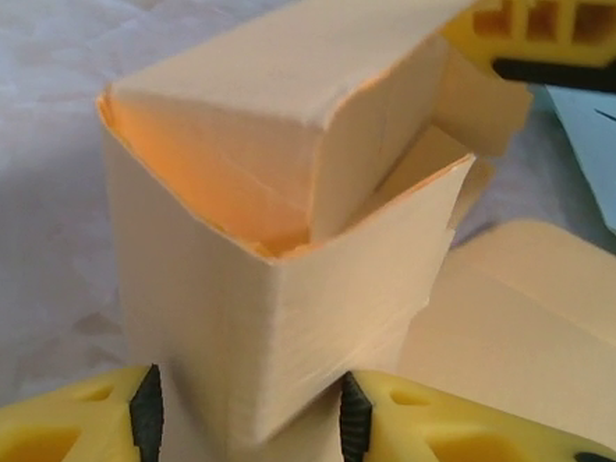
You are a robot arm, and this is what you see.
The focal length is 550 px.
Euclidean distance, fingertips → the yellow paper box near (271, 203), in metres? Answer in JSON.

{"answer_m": 0.038}

